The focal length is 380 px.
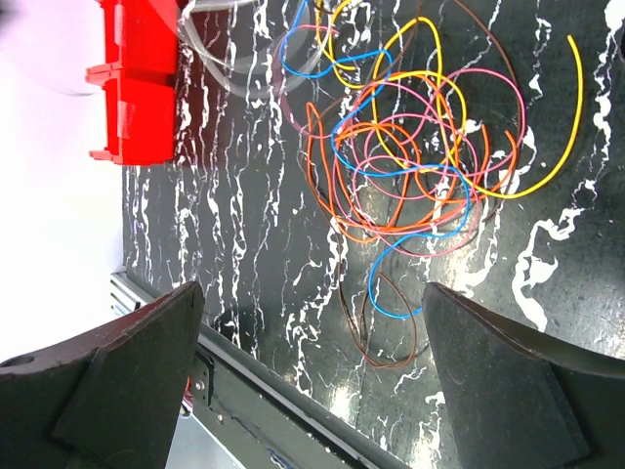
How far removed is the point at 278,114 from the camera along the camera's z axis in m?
0.403

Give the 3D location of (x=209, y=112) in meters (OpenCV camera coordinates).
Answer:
(-0.138, -0.163, 0.493)

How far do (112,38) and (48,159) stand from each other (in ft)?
0.829

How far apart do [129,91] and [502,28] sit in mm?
444

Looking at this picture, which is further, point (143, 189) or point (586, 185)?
point (143, 189)

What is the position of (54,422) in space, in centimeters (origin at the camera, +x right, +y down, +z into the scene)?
(-4.5, 3.1, 6.4)

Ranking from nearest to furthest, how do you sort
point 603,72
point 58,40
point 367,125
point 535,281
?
point 603,72 < point 535,281 < point 367,125 < point 58,40

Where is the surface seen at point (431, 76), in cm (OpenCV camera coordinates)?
(8.6, -12.2, 28.5)

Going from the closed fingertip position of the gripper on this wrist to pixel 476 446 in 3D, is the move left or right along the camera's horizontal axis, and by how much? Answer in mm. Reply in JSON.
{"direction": "right", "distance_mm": 44}

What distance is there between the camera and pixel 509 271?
10.27 inches

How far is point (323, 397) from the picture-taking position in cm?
39.9

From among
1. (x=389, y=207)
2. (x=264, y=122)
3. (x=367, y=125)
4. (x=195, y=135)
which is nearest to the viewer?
(x=367, y=125)

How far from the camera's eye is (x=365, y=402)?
36.0cm

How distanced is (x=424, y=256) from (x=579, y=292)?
106 millimetres

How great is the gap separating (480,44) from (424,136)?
0.232 ft

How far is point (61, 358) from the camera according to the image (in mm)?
75

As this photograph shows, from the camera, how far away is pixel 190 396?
59.1cm

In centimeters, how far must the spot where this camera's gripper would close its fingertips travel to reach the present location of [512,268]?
17.4

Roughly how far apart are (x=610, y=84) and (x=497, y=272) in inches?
5.06

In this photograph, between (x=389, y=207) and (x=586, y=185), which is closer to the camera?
(x=586, y=185)

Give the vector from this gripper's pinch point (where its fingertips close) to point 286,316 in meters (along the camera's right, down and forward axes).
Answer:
(-0.032, 0.067, 0.279)

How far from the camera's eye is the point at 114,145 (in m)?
0.627

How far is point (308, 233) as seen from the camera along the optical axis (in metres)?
0.391

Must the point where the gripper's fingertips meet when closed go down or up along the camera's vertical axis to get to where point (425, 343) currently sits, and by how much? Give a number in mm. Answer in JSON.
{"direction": "down", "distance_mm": 66}

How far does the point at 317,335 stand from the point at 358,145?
0.640ft

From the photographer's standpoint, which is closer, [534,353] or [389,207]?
[534,353]

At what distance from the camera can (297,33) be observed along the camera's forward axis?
0.374 m
